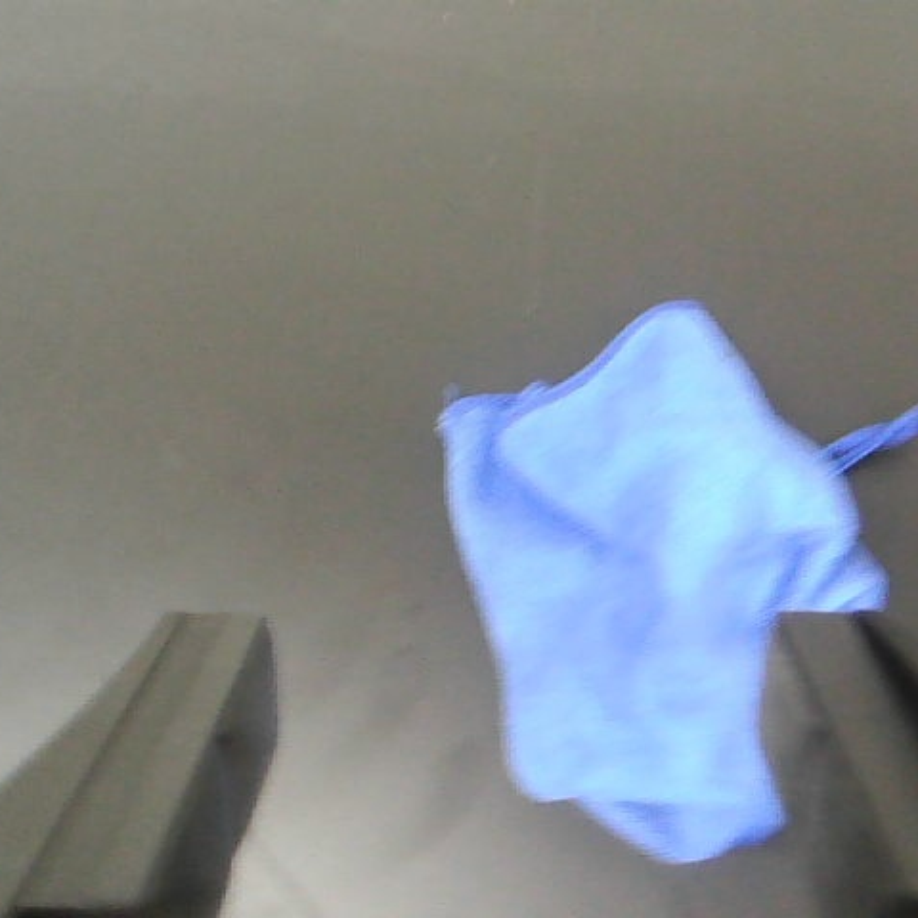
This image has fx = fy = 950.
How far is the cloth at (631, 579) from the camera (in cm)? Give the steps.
True size ≈ 14.6 cm
Edges: (535, 797), (733, 350)
Apparent size = sqrt((733 - 535)^2 + (797 - 350)^2) = 489 px
Depth = focal length * true size / apparent size = 950 * 14.6 / 489 = 28.4 cm
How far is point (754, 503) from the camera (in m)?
0.26
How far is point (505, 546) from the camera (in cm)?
30.0
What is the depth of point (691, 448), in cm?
27.4
